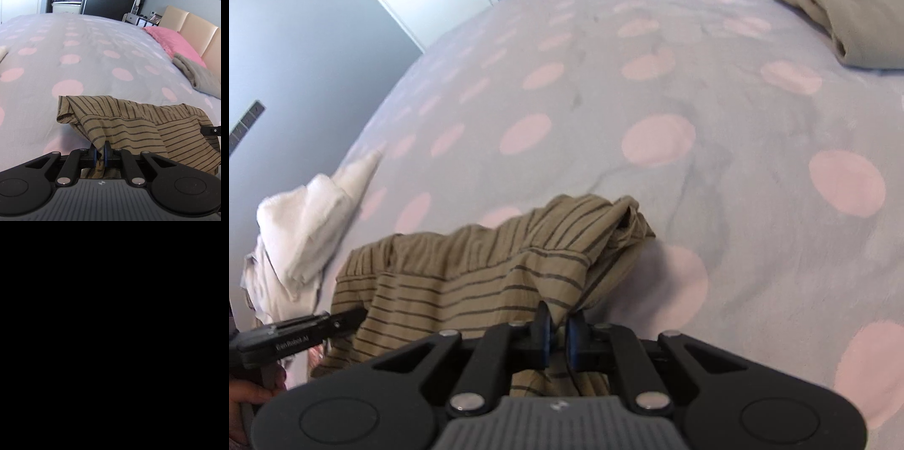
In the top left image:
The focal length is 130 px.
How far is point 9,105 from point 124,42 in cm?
64.1

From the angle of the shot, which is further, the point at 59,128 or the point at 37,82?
the point at 37,82

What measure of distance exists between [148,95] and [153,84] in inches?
3.18

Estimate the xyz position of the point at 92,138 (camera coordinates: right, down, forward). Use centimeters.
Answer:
(-1.9, 3.0, 13.8)

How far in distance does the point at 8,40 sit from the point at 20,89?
0.42 meters

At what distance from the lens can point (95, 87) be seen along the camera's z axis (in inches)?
11.93

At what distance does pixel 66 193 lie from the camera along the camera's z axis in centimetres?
4.7

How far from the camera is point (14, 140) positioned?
16.1 centimetres

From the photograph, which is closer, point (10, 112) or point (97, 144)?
point (97, 144)

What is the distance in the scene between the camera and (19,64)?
0.930 feet

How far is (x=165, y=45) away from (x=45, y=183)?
1123mm

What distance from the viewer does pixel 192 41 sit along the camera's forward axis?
1020 mm

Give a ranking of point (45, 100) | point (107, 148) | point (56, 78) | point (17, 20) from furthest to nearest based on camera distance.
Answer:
point (17, 20)
point (56, 78)
point (45, 100)
point (107, 148)

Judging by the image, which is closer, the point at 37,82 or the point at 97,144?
the point at 97,144

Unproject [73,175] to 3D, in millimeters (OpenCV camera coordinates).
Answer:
(-20, 36, 62)

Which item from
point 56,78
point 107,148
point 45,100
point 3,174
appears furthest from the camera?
point 56,78

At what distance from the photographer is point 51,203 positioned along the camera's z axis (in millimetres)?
39

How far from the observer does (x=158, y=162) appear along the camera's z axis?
0.270 feet

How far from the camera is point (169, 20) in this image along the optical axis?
4.030 ft

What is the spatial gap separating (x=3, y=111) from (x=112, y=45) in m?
0.53

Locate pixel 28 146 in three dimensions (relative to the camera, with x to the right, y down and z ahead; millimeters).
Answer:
(-129, 58, 165)

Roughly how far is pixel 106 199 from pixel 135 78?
385mm

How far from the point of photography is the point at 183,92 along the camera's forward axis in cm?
45.5
